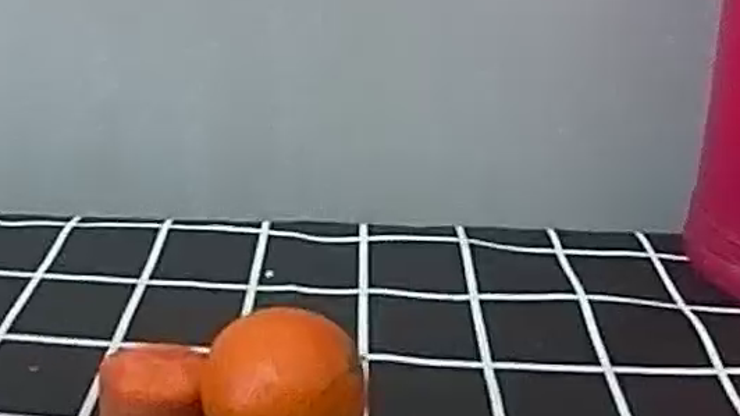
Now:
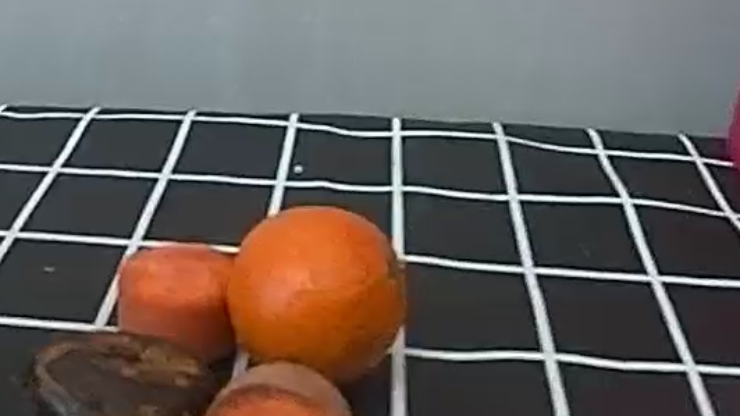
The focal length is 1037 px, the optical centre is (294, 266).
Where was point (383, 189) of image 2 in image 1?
[349, 292]
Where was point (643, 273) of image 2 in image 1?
[596, 364]
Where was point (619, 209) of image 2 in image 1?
[575, 305]
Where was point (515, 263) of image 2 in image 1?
[474, 359]
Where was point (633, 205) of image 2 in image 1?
[589, 300]
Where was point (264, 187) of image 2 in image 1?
[238, 291]
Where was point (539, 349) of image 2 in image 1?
out of view
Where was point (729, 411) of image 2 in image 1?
out of view
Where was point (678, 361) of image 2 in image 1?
out of view
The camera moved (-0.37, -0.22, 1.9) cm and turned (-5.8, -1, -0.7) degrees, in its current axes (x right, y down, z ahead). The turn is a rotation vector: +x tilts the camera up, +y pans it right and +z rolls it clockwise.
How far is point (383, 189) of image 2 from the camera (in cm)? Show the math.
Same point in image 1: (349, 292)
Lens distortion: small
Corrected for the turn = (349, 292) rotated by (5.8, 1, 0.7) degrees = (368, 188)
Shift in x = 368 - 383 = -15 px
Pixels from centre = 368 - 294 = 74 px
Depth = (focal length * move right - pixels from centre * move ahead) / shift = (1037 * (-0.37) - 74 * 1.9) / (-15) = (-383.69 - 140.6) / (-15) = -524.29 / (-15) = 35.0 cm
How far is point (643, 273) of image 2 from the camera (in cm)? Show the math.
Same point in image 1: (596, 364)
Lens distortion: too large to triangulate
Estimated depth ≈ 30.4 cm
